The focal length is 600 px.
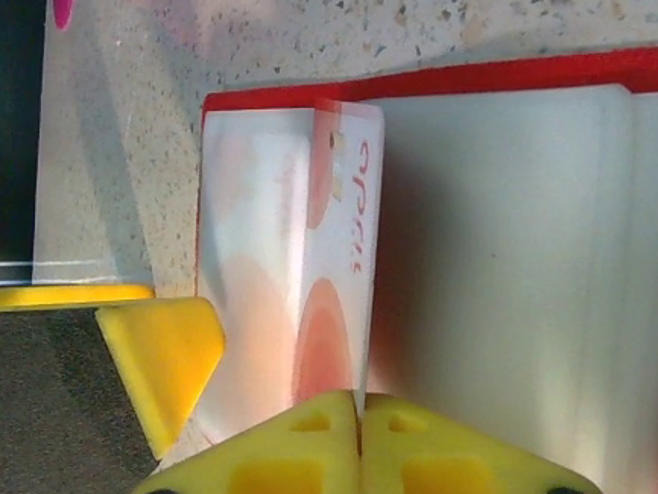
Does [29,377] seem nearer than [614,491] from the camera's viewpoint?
No

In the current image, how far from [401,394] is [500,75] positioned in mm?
59

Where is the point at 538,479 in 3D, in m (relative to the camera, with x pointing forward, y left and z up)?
(0.066, -0.023, -0.026)

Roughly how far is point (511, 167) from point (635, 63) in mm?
22

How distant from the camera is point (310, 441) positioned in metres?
0.08

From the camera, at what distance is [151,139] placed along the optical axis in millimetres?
250

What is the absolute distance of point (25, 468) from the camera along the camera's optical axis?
117 millimetres

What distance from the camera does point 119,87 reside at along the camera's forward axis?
0.30 meters

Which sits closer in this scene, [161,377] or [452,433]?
[452,433]

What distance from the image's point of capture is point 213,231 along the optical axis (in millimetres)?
183

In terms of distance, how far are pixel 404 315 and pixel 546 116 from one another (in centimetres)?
4.5

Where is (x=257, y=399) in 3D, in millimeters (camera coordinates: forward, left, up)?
(159, 18, -39)

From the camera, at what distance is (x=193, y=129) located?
208mm

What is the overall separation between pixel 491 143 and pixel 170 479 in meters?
0.06

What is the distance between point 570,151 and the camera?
7.8 centimetres

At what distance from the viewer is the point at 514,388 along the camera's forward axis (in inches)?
3.49

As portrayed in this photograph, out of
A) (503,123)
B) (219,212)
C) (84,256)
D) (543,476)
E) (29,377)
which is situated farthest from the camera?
(84,256)
